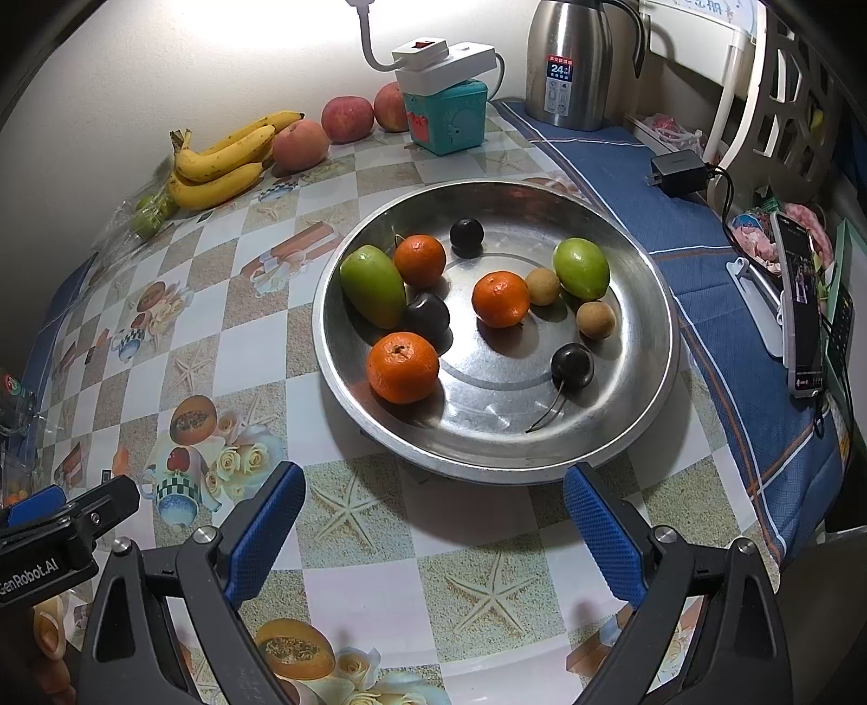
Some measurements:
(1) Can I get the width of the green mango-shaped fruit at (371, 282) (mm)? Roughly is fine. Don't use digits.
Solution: Thirty-six millimetres.
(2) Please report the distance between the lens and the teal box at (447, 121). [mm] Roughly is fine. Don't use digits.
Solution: Two hundred eighty-five millimetres.
